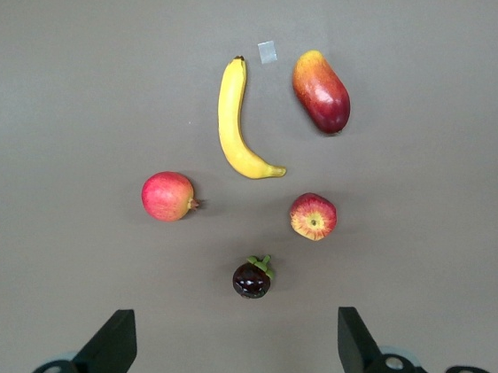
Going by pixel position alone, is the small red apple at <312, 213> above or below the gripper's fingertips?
The small red apple at <312, 213> appears above the gripper's fingertips in the shot.
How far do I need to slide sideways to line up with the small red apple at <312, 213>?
From here, 8.6 centimetres right.
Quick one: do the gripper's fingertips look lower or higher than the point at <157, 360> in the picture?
In the picture, the gripper's fingertips appear higher than the point at <157, 360>.
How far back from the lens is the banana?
Around 52.6 centimetres.
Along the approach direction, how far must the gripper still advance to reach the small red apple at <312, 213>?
I'd say 34.2 centimetres.
